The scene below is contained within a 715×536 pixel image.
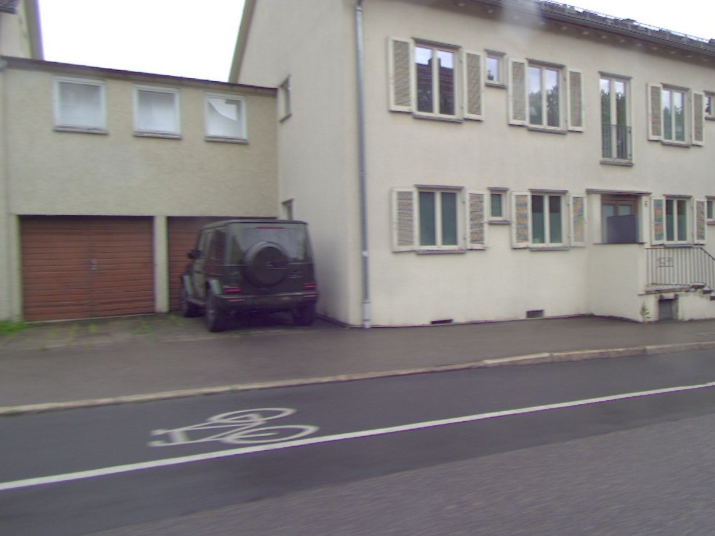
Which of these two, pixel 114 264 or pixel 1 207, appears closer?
pixel 1 207

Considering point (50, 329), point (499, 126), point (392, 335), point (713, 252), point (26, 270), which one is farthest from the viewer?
point (713, 252)

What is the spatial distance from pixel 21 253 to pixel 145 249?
2435mm

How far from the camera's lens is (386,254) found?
11212mm

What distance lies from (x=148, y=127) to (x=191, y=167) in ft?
4.07

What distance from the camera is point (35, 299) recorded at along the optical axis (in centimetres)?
1313

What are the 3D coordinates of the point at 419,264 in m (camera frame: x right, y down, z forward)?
(1.28, -0.07, 11.53)

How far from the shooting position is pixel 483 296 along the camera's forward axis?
12.2m

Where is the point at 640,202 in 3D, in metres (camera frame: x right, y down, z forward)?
(7.24, -1.62, 14.00)

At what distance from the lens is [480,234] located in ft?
39.6

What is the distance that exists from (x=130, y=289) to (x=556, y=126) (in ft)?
34.8

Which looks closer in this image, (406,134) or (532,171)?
(406,134)

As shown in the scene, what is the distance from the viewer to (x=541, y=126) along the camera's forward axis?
12.8 m

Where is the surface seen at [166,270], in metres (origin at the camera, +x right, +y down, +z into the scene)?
(-4.54, 0.04, 14.21)

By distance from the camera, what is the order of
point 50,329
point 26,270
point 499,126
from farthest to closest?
point 26,270 > point 499,126 > point 50,329

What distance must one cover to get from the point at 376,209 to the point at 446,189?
1.75 metres

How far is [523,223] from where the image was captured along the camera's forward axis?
12532 mm

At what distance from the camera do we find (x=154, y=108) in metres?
13.9

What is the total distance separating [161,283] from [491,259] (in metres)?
7.71

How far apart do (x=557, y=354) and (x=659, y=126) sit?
30.4ft

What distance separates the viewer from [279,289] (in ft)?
34.2

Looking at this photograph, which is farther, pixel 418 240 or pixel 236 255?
pixel 418 240

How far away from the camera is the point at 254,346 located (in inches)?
398
